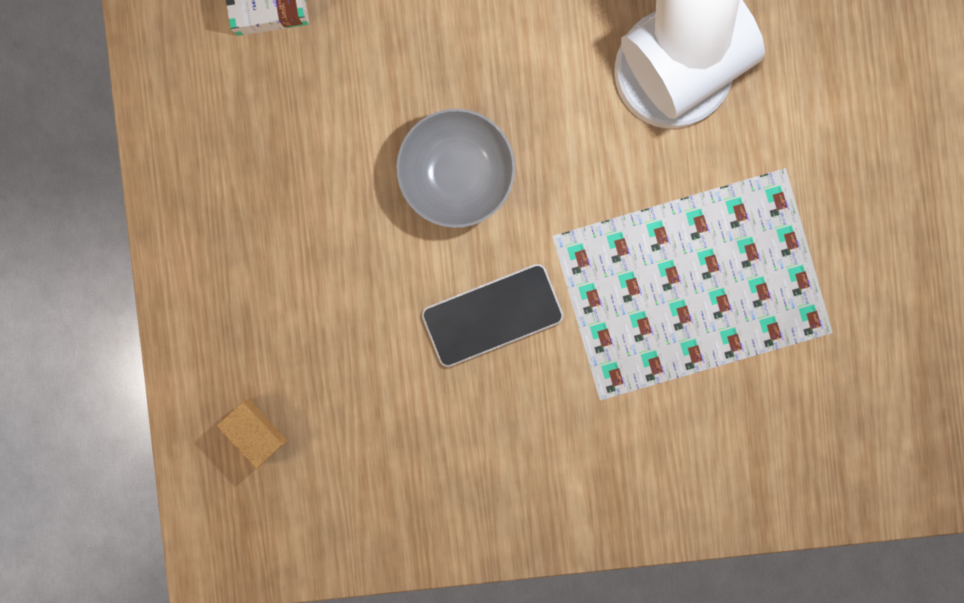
Operator: closer one? the phone at (492,315) / the spot at (935,575)
[A] the spot at (935,575) [B] the phone at (492,315)
Robot: B
Operator: Let me know the depth of the box at (251,433).
[A] 0.60 m [B] 1.28 m
Robot: B
Operator: I need to know: is the spot at (4,295) nearer the camera than the spot at (767,175) is?
[A] No [B] Yes
Robot: A
